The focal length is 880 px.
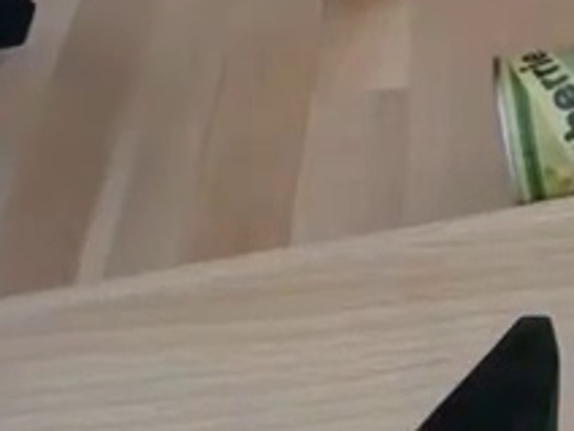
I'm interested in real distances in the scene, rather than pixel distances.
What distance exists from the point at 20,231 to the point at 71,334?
11.7 centimetres

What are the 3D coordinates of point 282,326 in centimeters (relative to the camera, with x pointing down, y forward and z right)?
(3.6, 29.1, 0.0)

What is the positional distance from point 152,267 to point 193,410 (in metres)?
0.11

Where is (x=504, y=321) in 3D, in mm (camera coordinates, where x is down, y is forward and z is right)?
(32, 263, 66)

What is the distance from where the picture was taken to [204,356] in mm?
296

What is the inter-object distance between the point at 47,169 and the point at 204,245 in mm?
101

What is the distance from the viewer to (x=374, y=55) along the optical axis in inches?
16.28

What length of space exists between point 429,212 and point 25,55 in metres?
0.25

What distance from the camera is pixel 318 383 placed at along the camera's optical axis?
0.28 metres

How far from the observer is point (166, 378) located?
0.30 meters

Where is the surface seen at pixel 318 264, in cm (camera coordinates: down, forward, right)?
(1.6, 30.1, 1.2)

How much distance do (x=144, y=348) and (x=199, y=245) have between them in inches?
3.31

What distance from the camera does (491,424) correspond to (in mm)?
73

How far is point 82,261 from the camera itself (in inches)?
15.80

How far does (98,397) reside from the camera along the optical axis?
30.2 cm

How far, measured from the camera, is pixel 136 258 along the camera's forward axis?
39.2 centimetres

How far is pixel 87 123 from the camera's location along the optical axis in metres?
0.45
